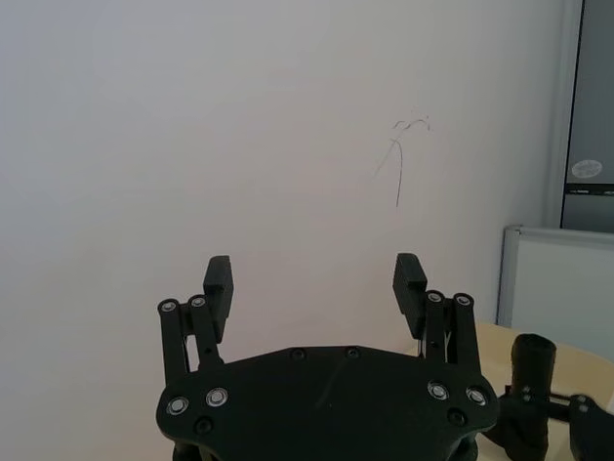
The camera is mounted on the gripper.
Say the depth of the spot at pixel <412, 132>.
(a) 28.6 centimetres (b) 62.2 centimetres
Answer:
b
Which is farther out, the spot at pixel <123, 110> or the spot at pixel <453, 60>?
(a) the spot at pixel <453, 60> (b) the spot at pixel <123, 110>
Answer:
a
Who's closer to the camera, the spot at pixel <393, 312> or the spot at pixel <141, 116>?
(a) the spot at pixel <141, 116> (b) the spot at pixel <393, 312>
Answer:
a
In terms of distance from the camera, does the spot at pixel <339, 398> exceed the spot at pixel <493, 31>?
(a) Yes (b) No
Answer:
b
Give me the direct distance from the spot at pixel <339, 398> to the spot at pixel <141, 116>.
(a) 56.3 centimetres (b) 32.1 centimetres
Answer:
b
